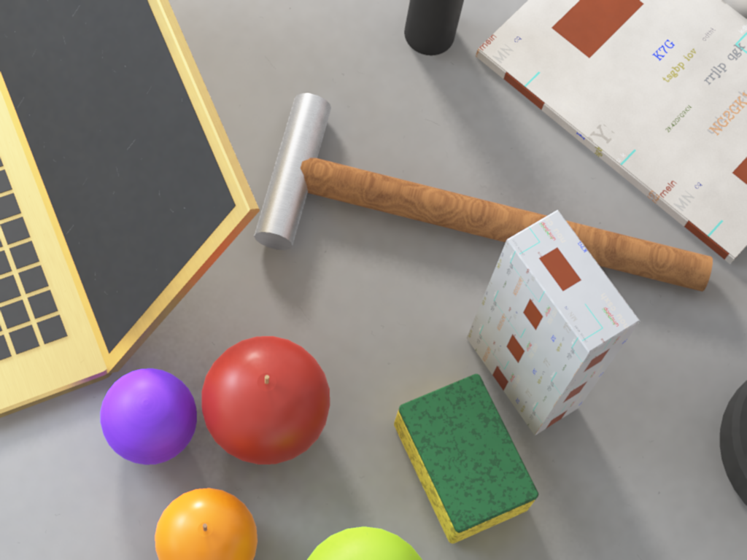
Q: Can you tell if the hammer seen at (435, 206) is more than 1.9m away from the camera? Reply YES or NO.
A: NO.
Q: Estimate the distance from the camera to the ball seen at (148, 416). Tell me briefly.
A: Looks like 0.915m.
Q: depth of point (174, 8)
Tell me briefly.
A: Estimated at 1.093m.
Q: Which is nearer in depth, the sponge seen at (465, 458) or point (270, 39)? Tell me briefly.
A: the sponge seen at (465, 458)
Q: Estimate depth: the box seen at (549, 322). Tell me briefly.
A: That's 0.865m.
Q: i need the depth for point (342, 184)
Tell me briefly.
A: About 1.024m from the camera.
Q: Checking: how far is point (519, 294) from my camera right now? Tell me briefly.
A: 0.886m.
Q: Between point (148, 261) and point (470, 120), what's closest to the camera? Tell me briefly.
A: The closer one is point (148, 261).
